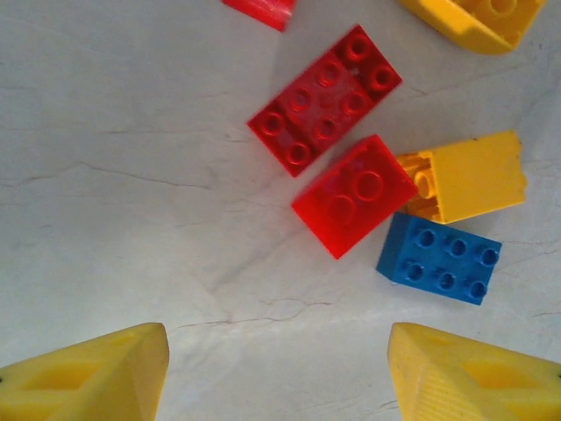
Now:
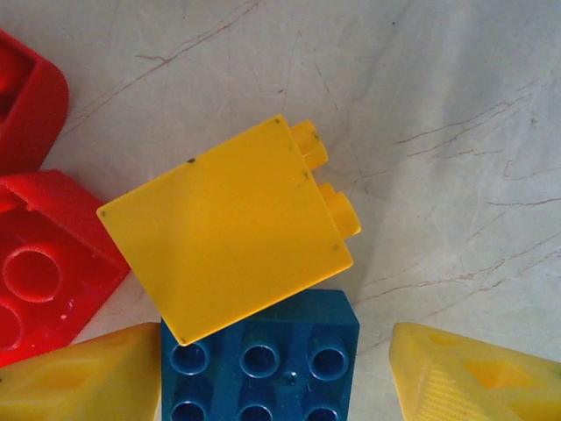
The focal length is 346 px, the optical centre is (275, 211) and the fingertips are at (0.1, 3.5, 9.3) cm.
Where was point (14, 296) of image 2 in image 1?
[356, 195]
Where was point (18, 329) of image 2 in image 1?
[351, 213]
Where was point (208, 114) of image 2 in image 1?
[434, 124]
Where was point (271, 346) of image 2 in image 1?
[465, 242]
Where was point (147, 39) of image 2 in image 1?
[417, 81]
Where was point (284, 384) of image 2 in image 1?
[461, 267]
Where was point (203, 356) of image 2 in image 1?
[433, 240]
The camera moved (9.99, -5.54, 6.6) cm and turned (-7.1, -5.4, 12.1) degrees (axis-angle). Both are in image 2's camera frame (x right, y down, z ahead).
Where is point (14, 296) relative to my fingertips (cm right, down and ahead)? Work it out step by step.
Same point in image 1: (356, 195)
Lens distortion: small
With the camera's turn undone = (356, 195) rotated by (7.1, 5.4, -12.1) degrees = (383, 130)
Parallax in x = 383 − 14 = 369 px
Pixels from centre = 383 − 275 = 108 px
Depth = (focal length × move right − pixels from centre × move ahead) ÷ parallax = (346 × 9.99 − 108 × 6.6) ÷ 369 = (3456.54 − 712.8) ÷ 369 = 2743.74 ÷ 369 = 7.4 cm
Right of the camera = (x − centre x) × depth ÷ focal length = (14 − 275) × 7.4 ÷ 346 = -5.6 cm
Down from the camera = (y − centre y) × depth ÷ focal length = (296 − 211) × 7.4 ÷ 346 = 1.8 cm
From the fingertips = (right, down, depth) − fingertips = (-5.6, 1.8, 7.4) − (0.1, 3.5, 9.3) = (-5.7, -1.7, -1.9) cm
If I closed now, would that point be between the fingertips? no
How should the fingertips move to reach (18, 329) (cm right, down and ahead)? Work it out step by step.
Same point in image 1: (351, 213)
Lens distortion: small
With the camera's turn undone = (351, 213) rotated by (7.1, 5.4, -12.1) degrees = (381, 150)
Parallax in x = 381 − 18 = 363 px
Pixels from centre = 381 − 275 = 106 px
Depth = (focal length × move right − pixels from centre × move ahead) ÷ parallax = (346 × 9.99 − 106 × 6.6) ÷ 363 = (3456.54 − 699.6) ÷ 363 = 2756.94 ÷ 363 = 7.6 cm
Right of the camera = (x − centre x) × depth ÷ focal length = (18 − 275) × 7.6 ÷ 346 = -5.6 cm
Down from the camera = (y − centre y) × depth ÷ focal length = (329 − 211) × 7.6 ÷ 346 = 2.6 cm
From the fingertips = (right, down, depth) − fingertips = (-5.6, 2.6, 7.6) − (0.1, 3.5, 9.3) = (-5.7, -0.9, -1.7) cm
If I closed now, would that point be between the fingertips? no
